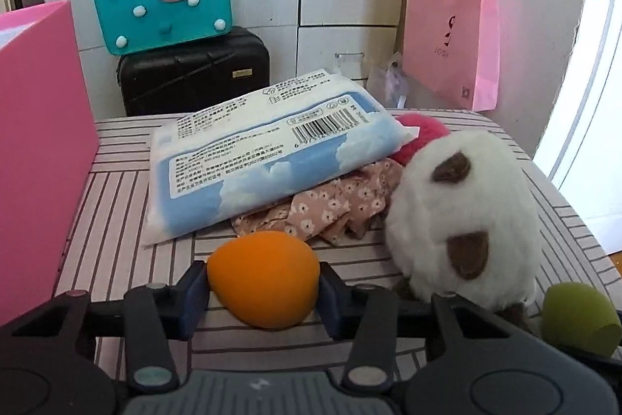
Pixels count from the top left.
Q: From this view, does the orange sponge appear wider than 3 in? Reply YES or NO.
A: NO
Q: Where is the orange sponge vertically in the frame compared to the wipes pack, up or down?
A: down
